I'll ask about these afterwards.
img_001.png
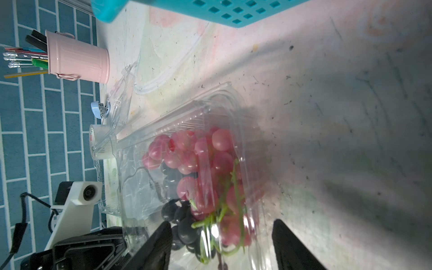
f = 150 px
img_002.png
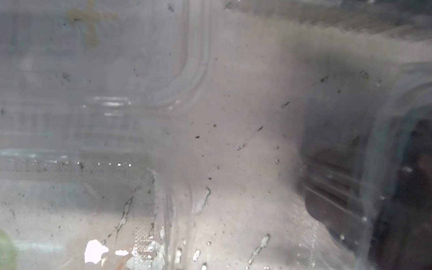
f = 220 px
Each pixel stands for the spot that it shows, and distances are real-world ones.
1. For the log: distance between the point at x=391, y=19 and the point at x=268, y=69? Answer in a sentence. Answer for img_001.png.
The distance is about 7.0 centimetres.
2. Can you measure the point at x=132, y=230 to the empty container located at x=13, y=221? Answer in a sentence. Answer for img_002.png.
It comes to 6.7 centimetres.
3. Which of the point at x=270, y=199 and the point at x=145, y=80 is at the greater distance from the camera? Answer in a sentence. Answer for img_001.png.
The farther one is the point at x=145, y=80.
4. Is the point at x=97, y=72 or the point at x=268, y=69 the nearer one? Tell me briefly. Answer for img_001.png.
The point at x=268, y=69, by the look of it.
